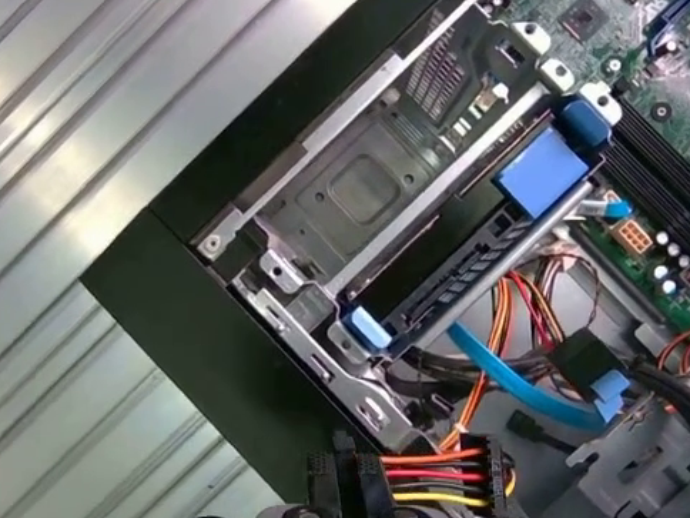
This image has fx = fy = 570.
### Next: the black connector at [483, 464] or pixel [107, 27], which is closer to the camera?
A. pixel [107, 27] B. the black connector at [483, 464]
B.

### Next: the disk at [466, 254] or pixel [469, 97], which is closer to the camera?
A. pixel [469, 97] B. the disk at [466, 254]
B.

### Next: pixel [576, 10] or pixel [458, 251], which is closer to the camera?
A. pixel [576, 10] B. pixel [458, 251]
B.

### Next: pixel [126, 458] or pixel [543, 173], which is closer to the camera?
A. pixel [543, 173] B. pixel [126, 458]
A.

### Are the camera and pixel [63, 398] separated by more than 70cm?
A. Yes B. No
B.

